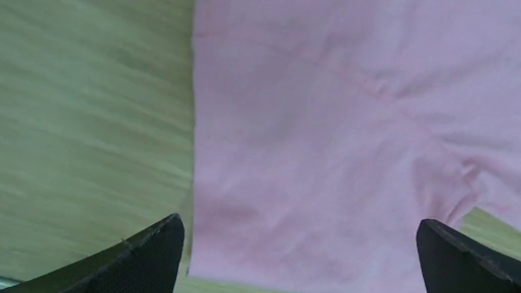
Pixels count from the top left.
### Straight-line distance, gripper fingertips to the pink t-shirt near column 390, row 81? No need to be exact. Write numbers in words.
one hundred thirty-eight millimetres

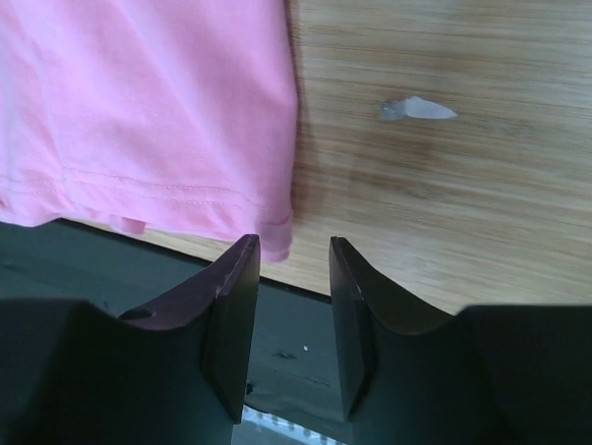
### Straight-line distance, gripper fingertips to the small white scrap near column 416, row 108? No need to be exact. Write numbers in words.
sixty-six millimetres

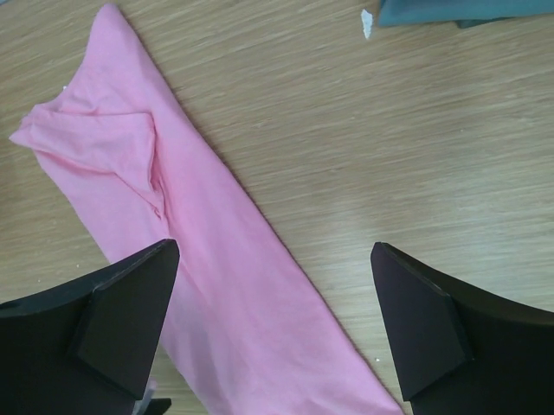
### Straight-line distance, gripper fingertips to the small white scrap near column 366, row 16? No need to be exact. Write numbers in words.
two hundred ninety-six millimetres

